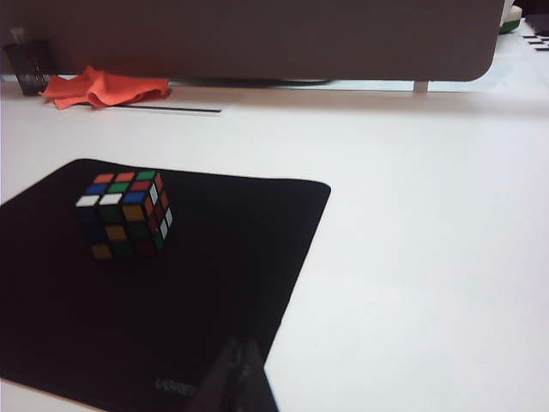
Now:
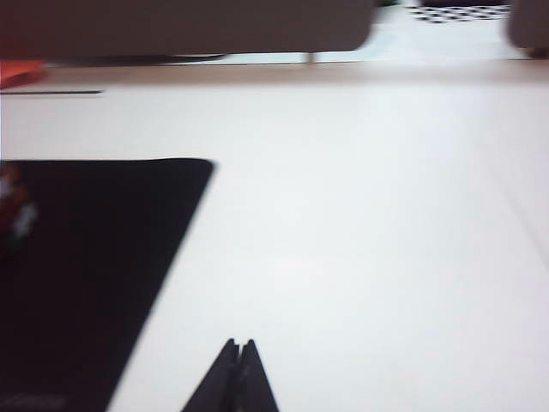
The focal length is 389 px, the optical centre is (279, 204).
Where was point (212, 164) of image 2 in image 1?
[329, 187]
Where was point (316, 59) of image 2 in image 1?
[426, 88]
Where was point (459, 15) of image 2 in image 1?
out of view
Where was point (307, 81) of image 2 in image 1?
[418, 109]
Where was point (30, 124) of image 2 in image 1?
[162, 136]
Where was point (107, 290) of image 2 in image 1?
[241, 297]
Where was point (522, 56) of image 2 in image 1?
out of view
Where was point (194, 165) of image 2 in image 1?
[311, 187]
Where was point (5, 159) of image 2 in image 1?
[144, 166]
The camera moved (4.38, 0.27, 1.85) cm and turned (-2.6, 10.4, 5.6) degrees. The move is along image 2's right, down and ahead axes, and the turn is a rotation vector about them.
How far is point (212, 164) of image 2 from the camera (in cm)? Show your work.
In image 1: (329, 187)
Lens distortion: small
With the camera's turn undone = (329, 187) rotated by (2.6, -10.4, -5.6) degrees = (255, 168)
Shift in x = 255 - 212 = 43 px
Pixels from centre = 255 - 279 = -24 px
Depth = (focal length · move right - pixels from centre · move ahead) / shift = (389 · 4.38 - (-24) · 1.85) / 43 = (1703.82 - (-44.4)) / 43 = 1748.22 / 43 = 40.7 cm
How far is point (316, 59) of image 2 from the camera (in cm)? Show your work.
In image 1: (426, 88)
Lens distortion: small
With the camera's turn undone = (426, 88) rotated by (2.6, -10.4, -5.6) degrees = (339, 64)
Shift in x = 339 - 316 = 23 px
Pixels from centre = 339 - 279 = 60 px
Depth = (focal length · move right - pixels from centre · move ahead) / shift = (389 · 4.38 - 60 · 1.85) / 23 = (1703.82 - 111) / 23 = 1592.82 / 23 = 69.3 cm
